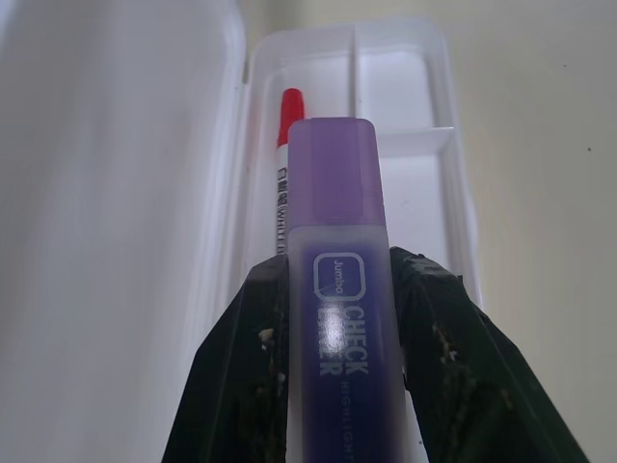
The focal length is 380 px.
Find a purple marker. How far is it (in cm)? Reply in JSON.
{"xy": [348, 417], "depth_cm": 7.1}
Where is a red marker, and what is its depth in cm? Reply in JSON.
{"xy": [292, 105], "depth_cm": 16.8}
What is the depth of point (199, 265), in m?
0.137
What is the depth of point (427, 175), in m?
0.152
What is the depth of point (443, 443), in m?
0.064
